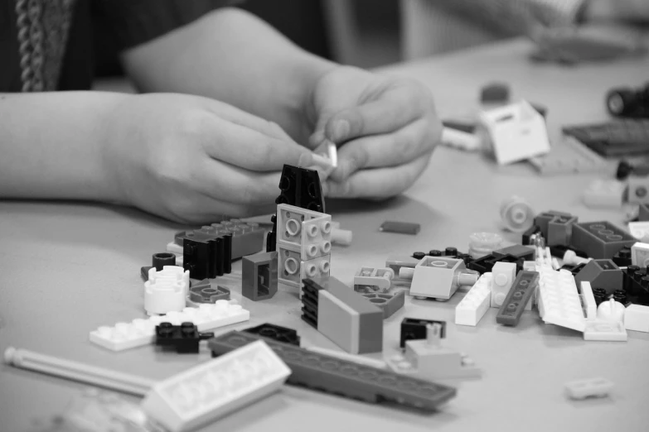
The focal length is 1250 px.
(1) distance camera the spot at pixel (594,330)
Roughly is fine.
Solution: ~430 mm.
(2) Distance of the toy building block at (344,374) from the lens? Roughly is fine.
Solution: ~388 mm.
(3) Q: distance between the white lego brick at (147,327) and the toy building block at (344,374)? Roughly is fine.
Solution: ~72 mm.
(4) At what distance from the camera does the white lego brick at (147,327) appear? Roughly is fine.
Solution: ~417 mm.
(5) Could you estimate how far the spot at pixel (355,304) is from the camera? Roughly is fine.
Solution: ~416 mm.
(6) Say the depth of the spot at pixel (297,177). Roughly is fine.
Solution: ~450 mm.
(7) Taking depth into account, what's the distance between the spot at pixel (594,330) and the spot at pixel (297,177)? Roughly is fine.
Solution: ~117 mm.
(8) Distance of the spot at pixel (355,304) relative to the spot at pixel (210,293)? Roughly is fine.
Solution: ~61 mm.
